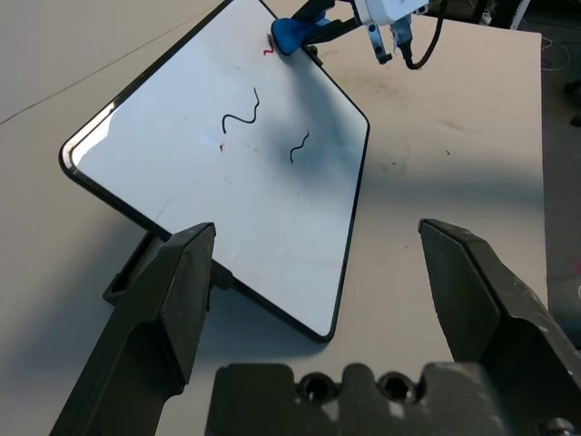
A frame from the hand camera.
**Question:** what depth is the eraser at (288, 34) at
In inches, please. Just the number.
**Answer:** 13.6

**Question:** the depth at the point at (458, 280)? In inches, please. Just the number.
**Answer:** 3.4

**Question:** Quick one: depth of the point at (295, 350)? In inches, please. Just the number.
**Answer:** 9.0

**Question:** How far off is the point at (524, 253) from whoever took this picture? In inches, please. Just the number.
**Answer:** 11.8

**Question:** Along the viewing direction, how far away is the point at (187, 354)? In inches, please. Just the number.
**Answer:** 3.7

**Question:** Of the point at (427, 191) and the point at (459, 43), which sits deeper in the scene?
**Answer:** point at (459, 43)

